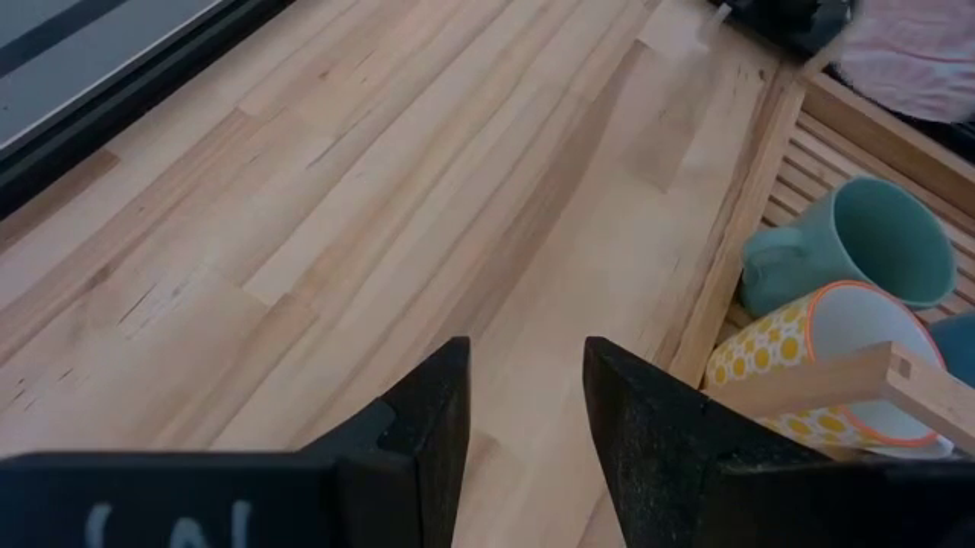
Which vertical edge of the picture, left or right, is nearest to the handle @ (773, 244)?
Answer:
right
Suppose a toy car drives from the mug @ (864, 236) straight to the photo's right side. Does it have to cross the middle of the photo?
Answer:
no
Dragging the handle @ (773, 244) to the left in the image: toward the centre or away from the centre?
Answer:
toward the centre
